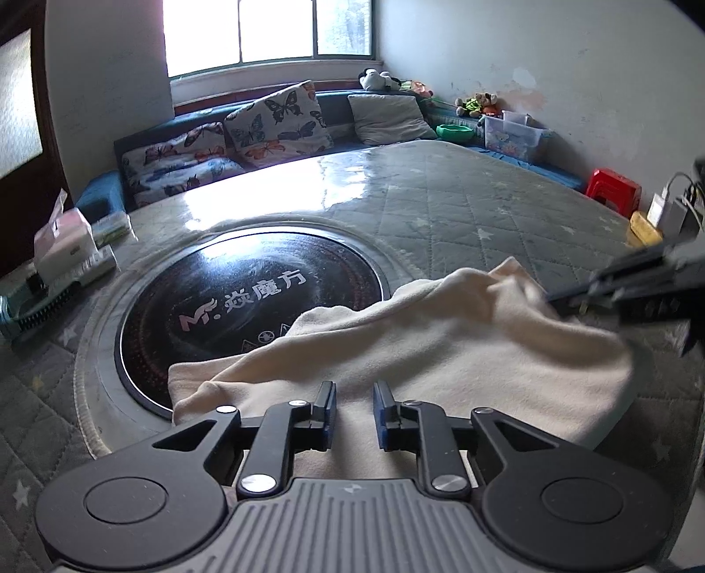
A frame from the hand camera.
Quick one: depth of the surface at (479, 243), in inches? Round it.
12in

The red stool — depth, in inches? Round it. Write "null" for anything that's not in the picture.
48in

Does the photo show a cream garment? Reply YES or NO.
YES

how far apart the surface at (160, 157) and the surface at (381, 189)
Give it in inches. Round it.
61in

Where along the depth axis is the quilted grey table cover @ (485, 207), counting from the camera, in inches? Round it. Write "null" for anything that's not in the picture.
15in

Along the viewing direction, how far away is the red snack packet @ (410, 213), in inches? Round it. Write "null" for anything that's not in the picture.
null

